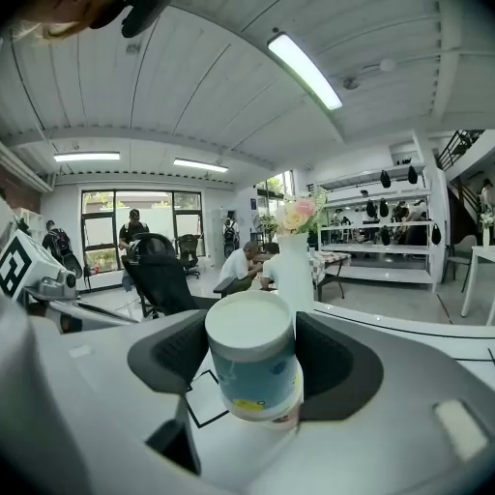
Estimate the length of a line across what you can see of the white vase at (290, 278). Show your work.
Actual size ≈ 7.7 cm
Edge pixels: (279, 280), (310, 277)
Size in the image = sqrt((310 - 279)^2 + (280 - 277)^2) = 31 px
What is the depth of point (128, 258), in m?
0.644
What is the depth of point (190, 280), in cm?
337.2
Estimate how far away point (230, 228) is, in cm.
456.4
